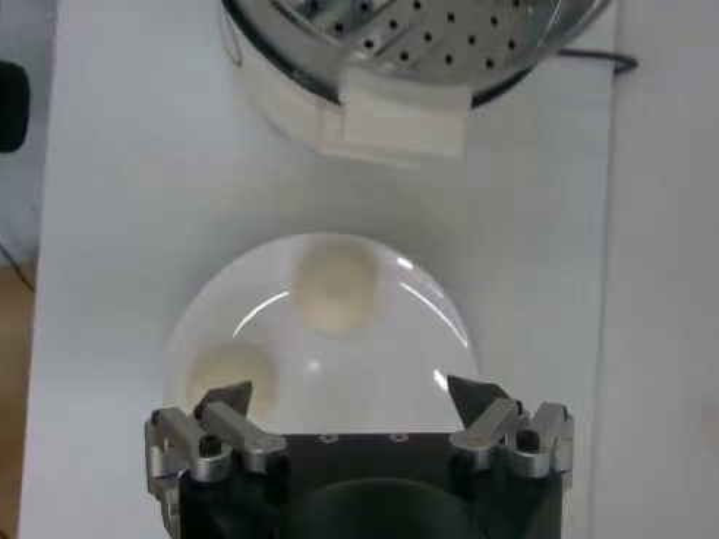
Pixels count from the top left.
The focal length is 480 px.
<question>Less than 20 centimeters from the camera: is that where pixel column 295, row 126 is?</question>
<answer>Nope</answer>
<question>How far does pixel column 213, row 144 sit from pixel column 295, row 126? [cm] Roughly is fine.</question>
<answer>10 centimeters</answer>
<question>Length of the straight line joining pixel column 161, row 205 and pixel column 497, row 322? [cm] Roughly is fine.</question>
<answer>37 centimeters</answer>
<question>Is pixel column 133, row 302 less than 29 centimeters out from the lens?</question>
<answer>Nope</answer>
<question>Okay, pixel column 161, row 205 versus pixel column 497, row 322: which one's closer to the camera?</question>
<answer>Pixel column 161, row 205</answer>
<question>Given 80 centimeters, is pixel column 78, row 497 nearer the camera than that?</question>
<answer>Yep</answer>
